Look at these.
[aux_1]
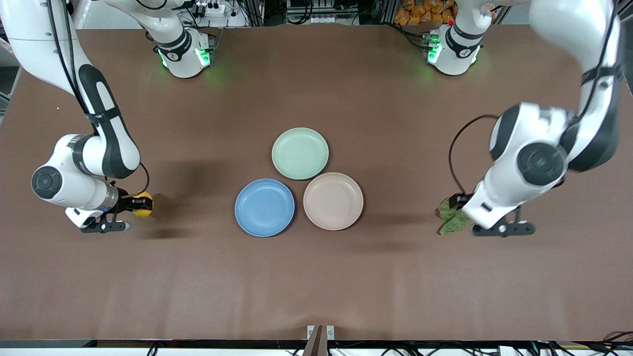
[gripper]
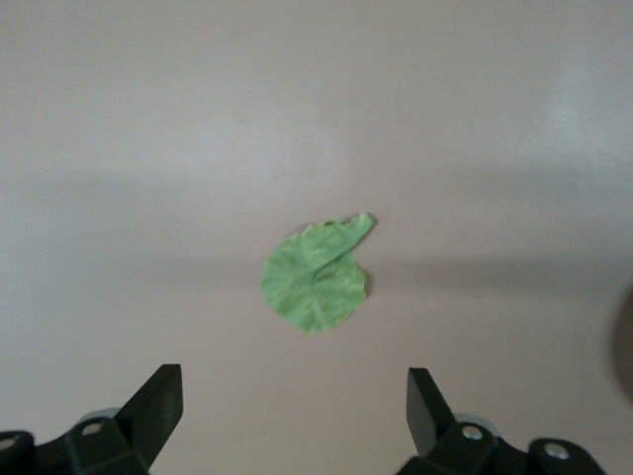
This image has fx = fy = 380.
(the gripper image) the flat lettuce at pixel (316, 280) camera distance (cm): 40
